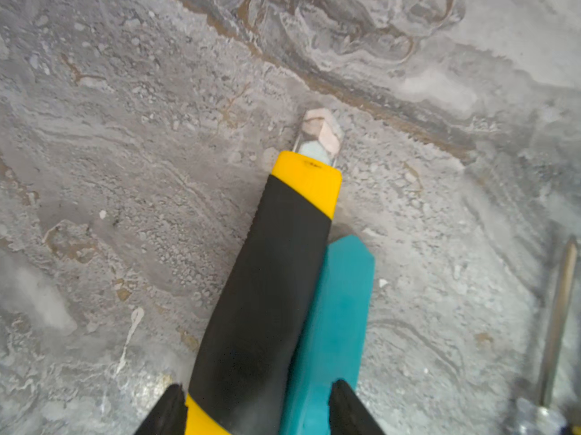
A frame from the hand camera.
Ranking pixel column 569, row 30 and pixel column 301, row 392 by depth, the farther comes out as pixel column 569, row 30.
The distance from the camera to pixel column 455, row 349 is 143 millimeters.
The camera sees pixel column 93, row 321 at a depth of 119 millimeters.
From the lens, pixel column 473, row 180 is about 148 millimeters away.
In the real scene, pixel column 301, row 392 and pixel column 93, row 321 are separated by 92 millimeters, point to point.
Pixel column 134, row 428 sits 121 millimeters from the camera.
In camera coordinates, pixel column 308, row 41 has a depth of 139 millimeters.
